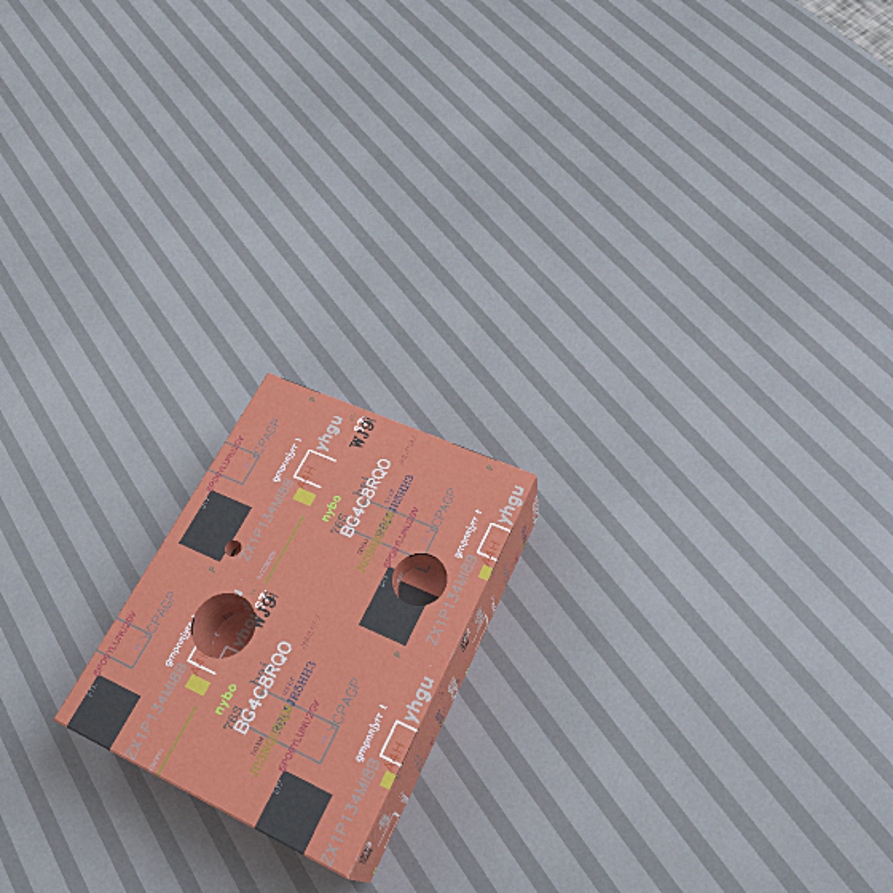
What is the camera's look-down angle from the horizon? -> 63 deg.
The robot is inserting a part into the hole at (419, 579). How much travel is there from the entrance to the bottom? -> 1 cm.
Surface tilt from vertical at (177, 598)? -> 90 deg.
